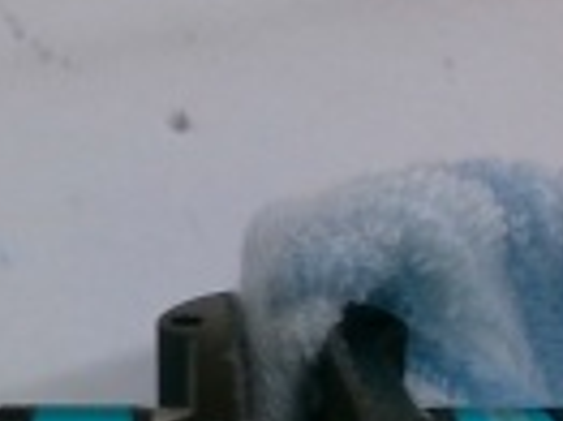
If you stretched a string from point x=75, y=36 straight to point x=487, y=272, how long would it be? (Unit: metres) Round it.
Around 0.13 m, point to point.
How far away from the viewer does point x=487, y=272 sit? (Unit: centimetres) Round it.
Around 14 cm.
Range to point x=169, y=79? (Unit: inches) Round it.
It's 9 in away.
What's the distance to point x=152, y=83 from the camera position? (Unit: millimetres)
Roughly 223 mm.
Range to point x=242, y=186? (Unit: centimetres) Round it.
21 cm or so.
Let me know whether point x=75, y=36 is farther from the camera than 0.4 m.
No
